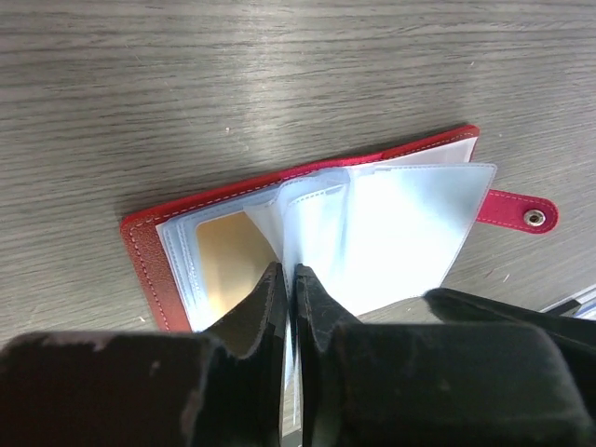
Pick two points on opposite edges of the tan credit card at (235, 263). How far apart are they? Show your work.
True size ≈ 3.1 cm
Endpoints: (202, 272), (274, 253)
Size in pixels = √((274 - 202)² + (272 - 253)²) = 74 px
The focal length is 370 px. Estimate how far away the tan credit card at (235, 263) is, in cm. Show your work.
Distance = focal length · true size / size in pixels = 370 · 3.1 / 74 = 15.5 cm
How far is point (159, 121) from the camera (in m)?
0.107
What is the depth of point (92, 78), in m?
0.093
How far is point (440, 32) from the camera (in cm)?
13.4
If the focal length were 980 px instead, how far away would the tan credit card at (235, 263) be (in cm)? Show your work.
Distance = focal length · true size / size in pixels = 980 · 3.1 / 74 = 41.1 cm
